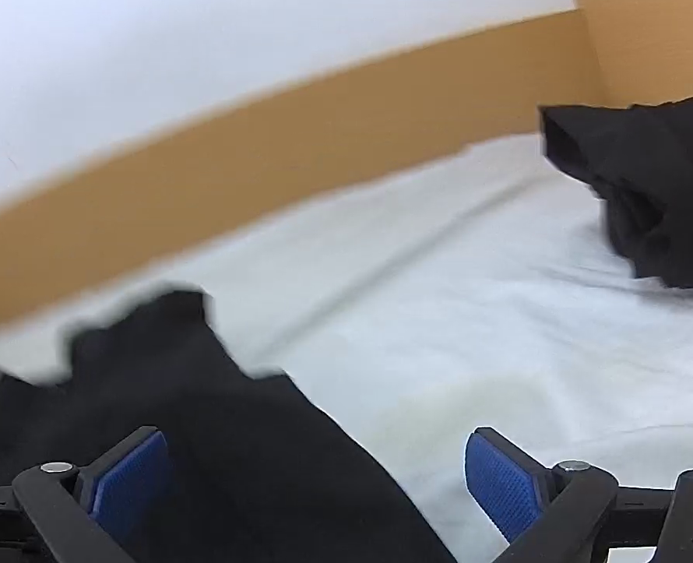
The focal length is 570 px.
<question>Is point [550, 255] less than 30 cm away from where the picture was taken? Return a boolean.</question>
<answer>False</answer>
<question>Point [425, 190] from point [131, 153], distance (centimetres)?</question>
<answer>45.1</answer>
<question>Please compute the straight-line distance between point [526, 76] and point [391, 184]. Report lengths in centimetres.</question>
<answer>30.4</answer>
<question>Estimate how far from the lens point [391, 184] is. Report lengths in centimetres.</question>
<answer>79.2</answer>
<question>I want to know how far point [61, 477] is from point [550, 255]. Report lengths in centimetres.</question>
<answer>34.2</answer>
